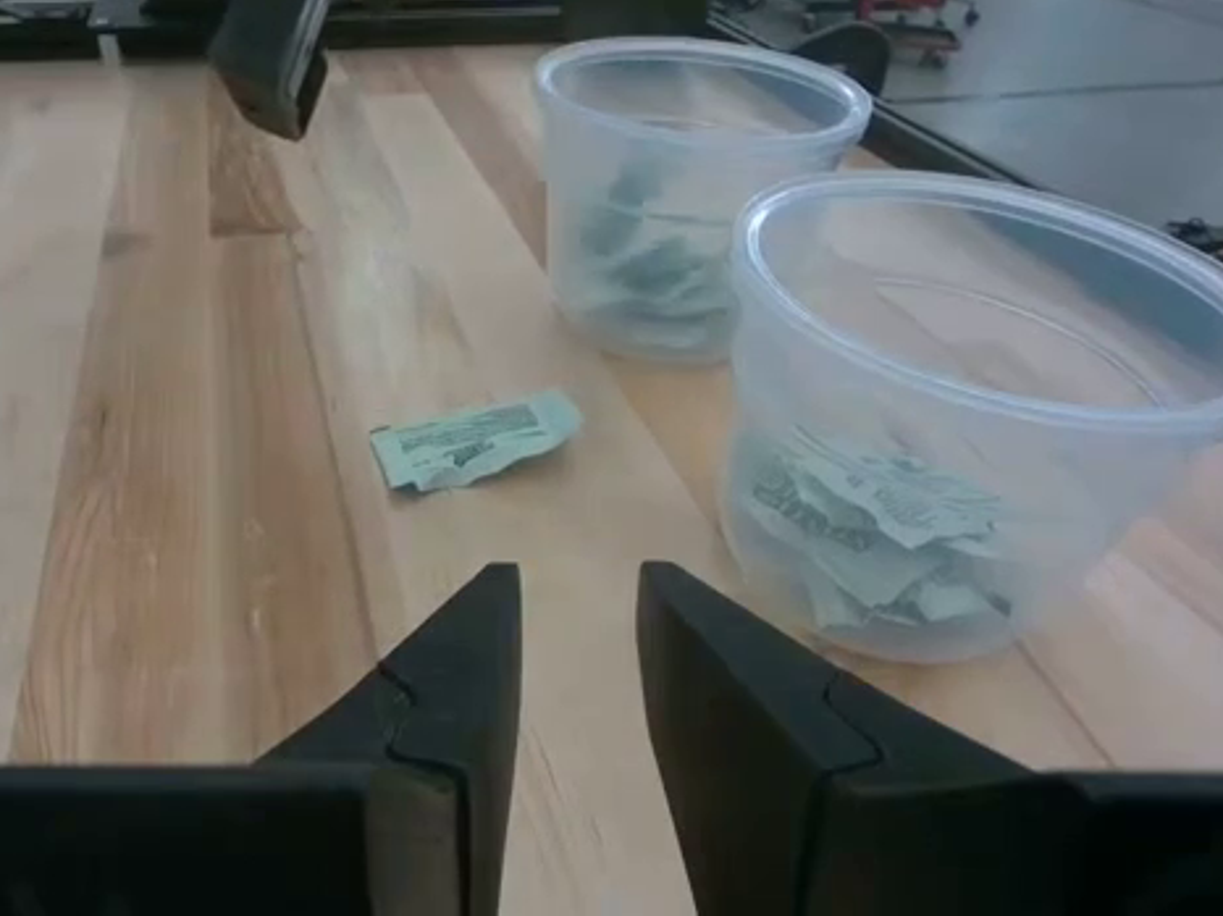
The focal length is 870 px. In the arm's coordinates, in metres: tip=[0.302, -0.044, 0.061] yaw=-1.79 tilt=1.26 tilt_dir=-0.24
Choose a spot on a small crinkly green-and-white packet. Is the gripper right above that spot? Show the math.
Small crinkly green-and-white packet: pixel (447, 452)
Going straight down, the gripper lands at: (524, 901)
Offset right in the image ≈ -0.021 m
Offset up in the image ≈ 0.130 m
Image right, in the arm's axes = (cos(yaw), sin(yaw)) = (cos(-1.79), sin(-1.79)) = (-0.217, -0.976)
Image up, in the arm's axes = (-sin(yaw), cos(yaw)) = (0.976, -0.217)
Move = offset right × image right + offset up × image up = -0.021 × (-0.217, -0.976) + 0.130 × (0.976, -0.217) = (0.131, -0.008) m
Target = tip + move = (0.302, -0.044) + (0.131, -0.008) = (0.433, -0.052) m
Distance to move = √(0.131² + (-0.008)²) = 0.131 m
Lined up (within 0.02 m)? 0.131 ≥ 0.02, so no
